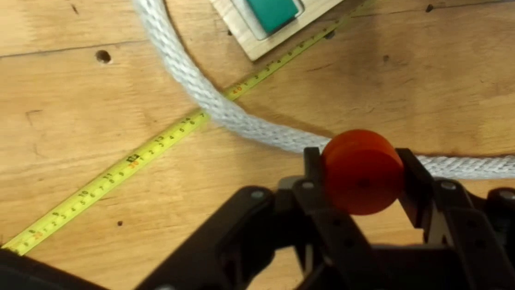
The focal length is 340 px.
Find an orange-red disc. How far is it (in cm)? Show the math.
Location: (364, 171)
Edge pixels: (359, 130), (367, 214)
Apparent size = sqrt((367 - 359)**2 + (214 - 130)**2) = 84 px
Physical size ~ 4.0 cm
Depth = focal length * physical size / apparent size = 340 * 4.0 / 84 = 16.2 cm
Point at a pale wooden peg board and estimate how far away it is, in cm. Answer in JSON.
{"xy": [317, 4], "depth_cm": 22.7}
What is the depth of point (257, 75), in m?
0.248
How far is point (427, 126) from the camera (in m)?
0.280
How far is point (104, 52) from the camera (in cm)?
23.2
